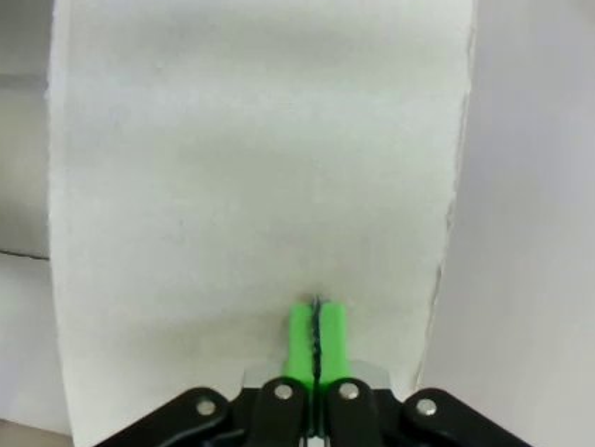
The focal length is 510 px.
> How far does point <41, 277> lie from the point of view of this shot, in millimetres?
Roughly 252 millimetres from the viewpoint.
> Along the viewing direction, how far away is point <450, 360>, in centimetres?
28.5 centimetres.
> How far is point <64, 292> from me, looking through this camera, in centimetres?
It's about 15.1 centimetres away.
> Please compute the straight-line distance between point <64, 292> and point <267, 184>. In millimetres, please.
Approximately 77 millimetres.
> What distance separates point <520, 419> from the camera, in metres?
It's about 0.305 metres away.
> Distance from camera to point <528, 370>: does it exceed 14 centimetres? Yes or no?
Yes.
